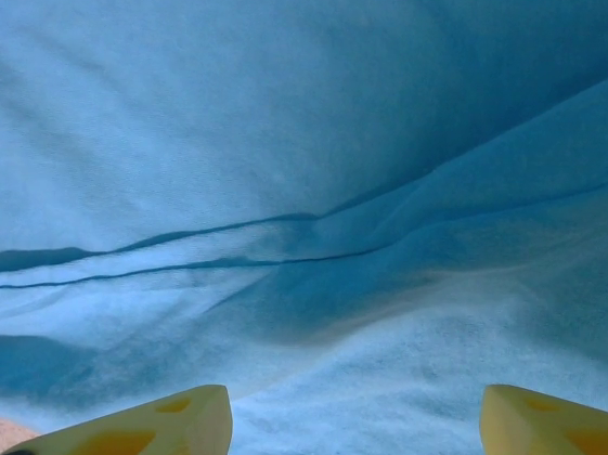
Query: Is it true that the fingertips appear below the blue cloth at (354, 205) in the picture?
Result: Yes.
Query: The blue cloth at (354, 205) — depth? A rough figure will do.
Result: The camera is 12 cm from the blue cloth.
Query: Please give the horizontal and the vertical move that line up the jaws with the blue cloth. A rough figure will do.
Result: Go 0 cm right and 3 cm up.
